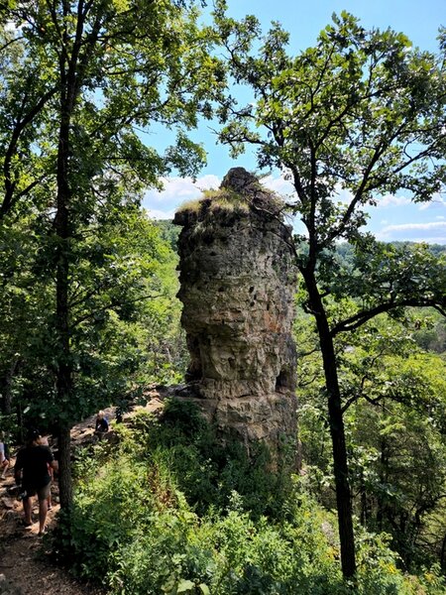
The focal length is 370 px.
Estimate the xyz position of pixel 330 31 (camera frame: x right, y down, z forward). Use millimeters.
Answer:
(1451, -3590, 4980)

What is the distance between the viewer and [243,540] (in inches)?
243

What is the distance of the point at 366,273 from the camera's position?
567 centimetres

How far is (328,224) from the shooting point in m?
6.40

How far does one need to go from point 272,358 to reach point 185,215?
17.9 feet

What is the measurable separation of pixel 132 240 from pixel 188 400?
17.0 feet

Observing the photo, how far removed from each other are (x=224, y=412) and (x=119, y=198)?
7.15 meters

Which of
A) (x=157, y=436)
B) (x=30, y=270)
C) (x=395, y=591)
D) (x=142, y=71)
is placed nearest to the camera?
(x=30, y=270)

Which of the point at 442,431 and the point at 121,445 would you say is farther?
the point at 121,445

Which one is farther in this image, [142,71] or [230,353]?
[230,353]

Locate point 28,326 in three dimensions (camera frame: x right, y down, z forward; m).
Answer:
(-3.09, 0.46, 5.86)

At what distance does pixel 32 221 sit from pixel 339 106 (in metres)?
5.28

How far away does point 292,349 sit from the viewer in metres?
13.3

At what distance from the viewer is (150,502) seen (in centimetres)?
702

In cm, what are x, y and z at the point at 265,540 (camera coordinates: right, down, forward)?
(70, 407, 617)

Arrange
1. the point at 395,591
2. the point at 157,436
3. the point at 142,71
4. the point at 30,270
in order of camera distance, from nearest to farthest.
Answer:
the point at 30,270 → the point at 395,591 → the point at 142,71 → the point at 157,436

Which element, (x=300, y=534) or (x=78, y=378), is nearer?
(x=78, y=378)

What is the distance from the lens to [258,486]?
31.6ft

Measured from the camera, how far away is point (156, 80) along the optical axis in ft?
28.6

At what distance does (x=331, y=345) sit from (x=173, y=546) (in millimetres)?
3982

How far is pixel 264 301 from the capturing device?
1164 cm

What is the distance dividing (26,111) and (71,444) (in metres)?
8.82

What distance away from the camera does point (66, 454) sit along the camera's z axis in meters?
6.07
